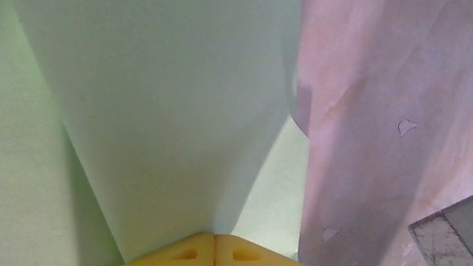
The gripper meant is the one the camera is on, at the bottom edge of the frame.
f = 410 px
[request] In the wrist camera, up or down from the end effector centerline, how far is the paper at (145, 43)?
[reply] 2 inches up
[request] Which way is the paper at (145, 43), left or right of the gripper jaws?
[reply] Left
